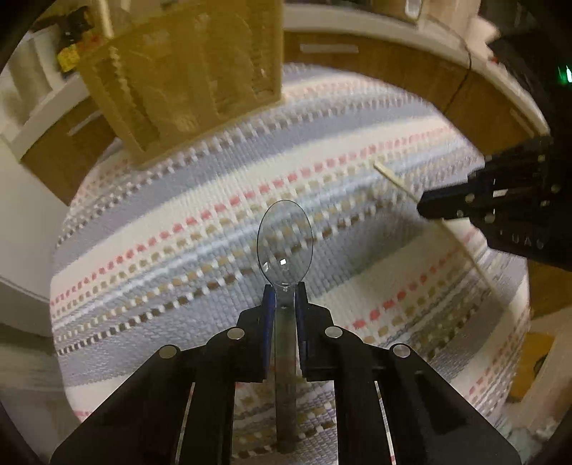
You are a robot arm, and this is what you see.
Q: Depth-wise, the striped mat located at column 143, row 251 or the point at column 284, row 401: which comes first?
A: The point at column 284, row 401
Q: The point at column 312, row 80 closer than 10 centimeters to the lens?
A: No
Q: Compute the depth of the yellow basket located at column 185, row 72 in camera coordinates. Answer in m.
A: 0.13 meters
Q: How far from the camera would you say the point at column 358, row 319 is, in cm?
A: 14 centimeters
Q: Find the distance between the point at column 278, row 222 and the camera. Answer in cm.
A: 17 centimeters
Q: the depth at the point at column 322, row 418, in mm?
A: 109 millimeters
